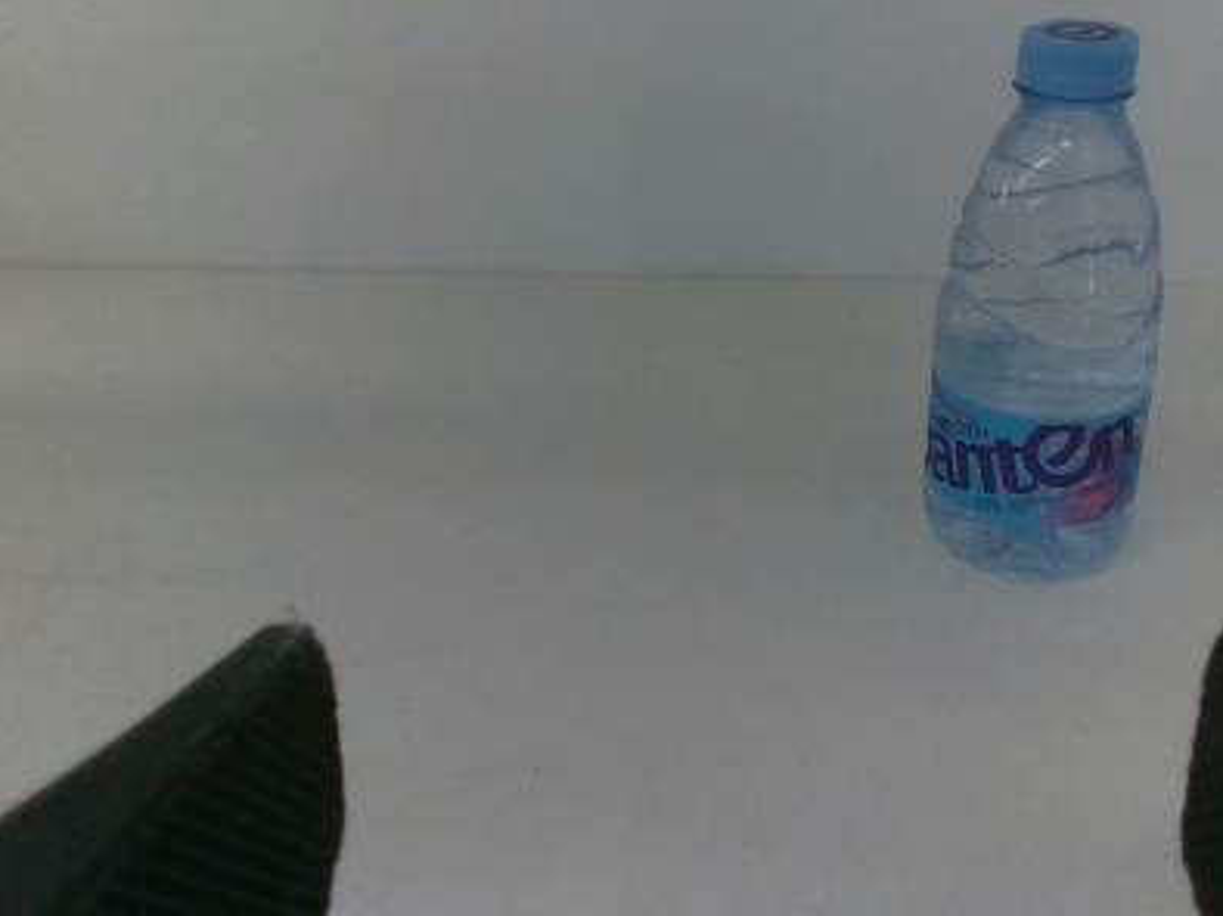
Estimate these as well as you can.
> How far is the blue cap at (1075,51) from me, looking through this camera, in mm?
It's 377 millimetres away.
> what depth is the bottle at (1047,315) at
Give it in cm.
Looks like 40.5 centimetres.
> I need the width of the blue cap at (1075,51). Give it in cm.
3.0 centimetres
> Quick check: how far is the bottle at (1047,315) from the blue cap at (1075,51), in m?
I get 0.075 metres.
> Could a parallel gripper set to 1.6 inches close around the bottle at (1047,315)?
No.
